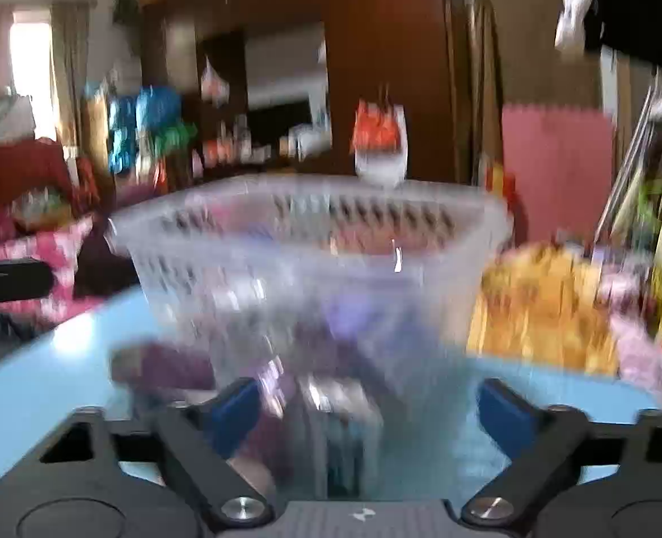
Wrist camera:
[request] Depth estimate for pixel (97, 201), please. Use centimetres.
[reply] 336.0 centimetres.
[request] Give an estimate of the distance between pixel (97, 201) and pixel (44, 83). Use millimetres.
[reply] 1270 millimetres.
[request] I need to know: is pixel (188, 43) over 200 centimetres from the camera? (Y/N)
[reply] Y.
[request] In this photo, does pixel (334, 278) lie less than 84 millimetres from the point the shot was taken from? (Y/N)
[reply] N.
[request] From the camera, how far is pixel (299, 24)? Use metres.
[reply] 2.802 metres.
